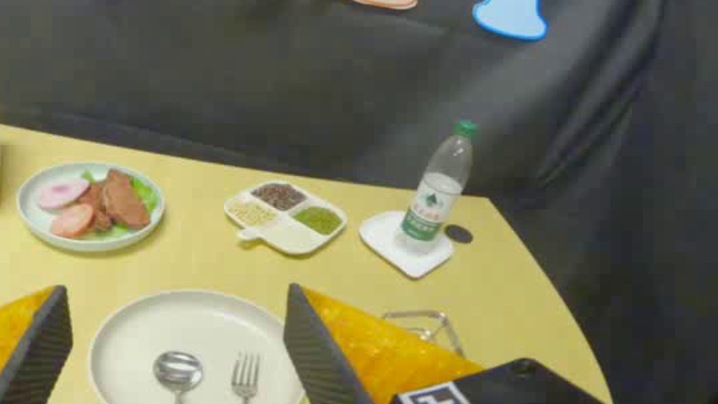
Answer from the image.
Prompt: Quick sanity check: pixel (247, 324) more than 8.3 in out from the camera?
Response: yes

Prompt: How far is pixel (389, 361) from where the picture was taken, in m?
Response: Around 0.111 m.

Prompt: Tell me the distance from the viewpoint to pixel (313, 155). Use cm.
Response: About 91.3 cm from the camera.

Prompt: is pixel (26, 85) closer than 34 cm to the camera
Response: no

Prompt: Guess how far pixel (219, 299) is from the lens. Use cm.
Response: It's 42.8 cm away.

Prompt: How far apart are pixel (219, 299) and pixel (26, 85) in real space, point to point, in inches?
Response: roughly 26.8 in

